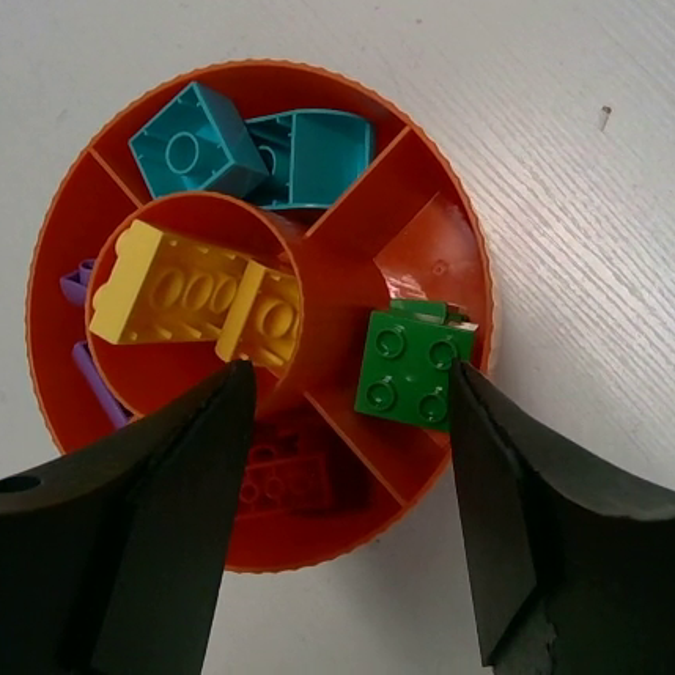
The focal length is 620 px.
Input: Which of the yellow lego at column 172, row 288 or the green lego at column 413, row 345 would a right-to-left scan of the image pass over second?
Output: The yellow lego.
Input: Viewed from the camera, which direction does the green lego at column 413, row 345 move if it trades places with the yellow lego at column 172, row 288: left or right?
Output: Left.
